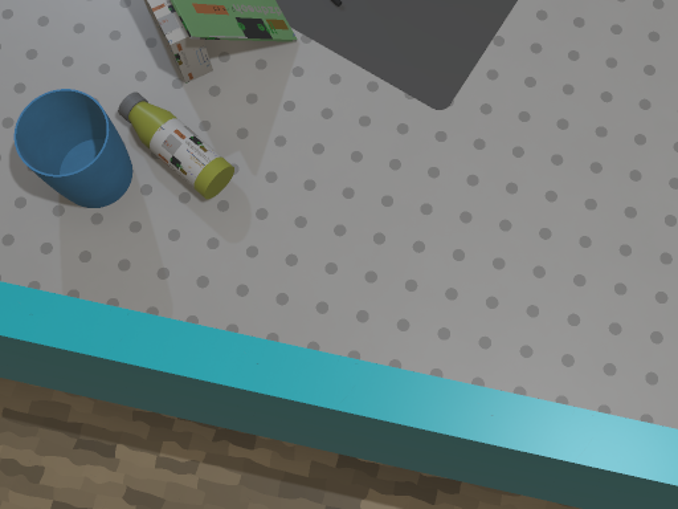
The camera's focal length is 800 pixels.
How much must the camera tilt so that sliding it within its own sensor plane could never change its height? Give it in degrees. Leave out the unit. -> 15
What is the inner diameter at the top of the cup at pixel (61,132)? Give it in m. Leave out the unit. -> 0.083
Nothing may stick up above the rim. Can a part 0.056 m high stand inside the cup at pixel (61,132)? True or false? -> True.
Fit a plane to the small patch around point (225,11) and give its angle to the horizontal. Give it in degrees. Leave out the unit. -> 41
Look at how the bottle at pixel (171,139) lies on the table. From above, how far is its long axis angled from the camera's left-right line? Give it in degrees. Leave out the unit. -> 42
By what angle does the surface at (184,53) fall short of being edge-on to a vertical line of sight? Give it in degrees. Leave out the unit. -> 0
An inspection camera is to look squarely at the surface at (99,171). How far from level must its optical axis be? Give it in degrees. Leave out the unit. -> 1
